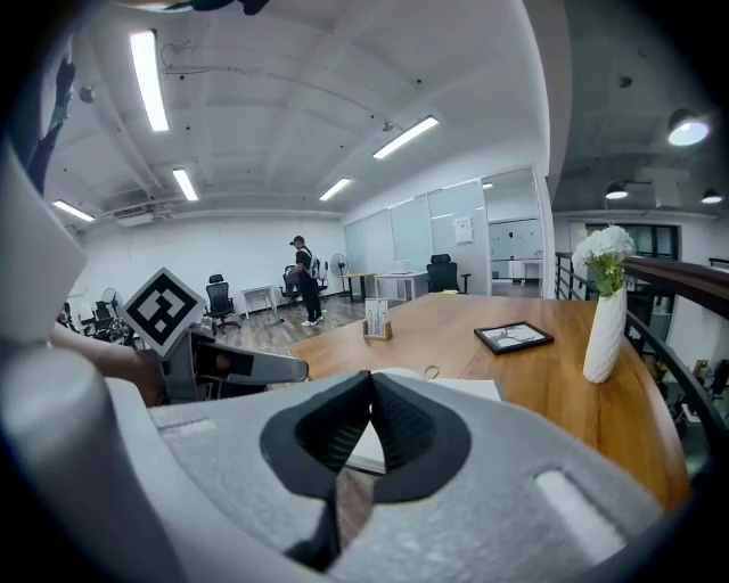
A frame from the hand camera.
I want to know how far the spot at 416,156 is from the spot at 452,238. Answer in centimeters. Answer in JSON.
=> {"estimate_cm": 197.2}
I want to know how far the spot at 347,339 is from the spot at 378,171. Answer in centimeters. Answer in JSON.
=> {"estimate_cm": 450.0}
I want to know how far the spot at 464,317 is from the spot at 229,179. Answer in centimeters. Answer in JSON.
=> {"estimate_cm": 560.3}
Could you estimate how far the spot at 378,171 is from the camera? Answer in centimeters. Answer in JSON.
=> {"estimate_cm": 384.0}
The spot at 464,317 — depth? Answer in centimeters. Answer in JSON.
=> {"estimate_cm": 68.1}
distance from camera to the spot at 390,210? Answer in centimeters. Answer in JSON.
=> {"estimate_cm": 425.1}
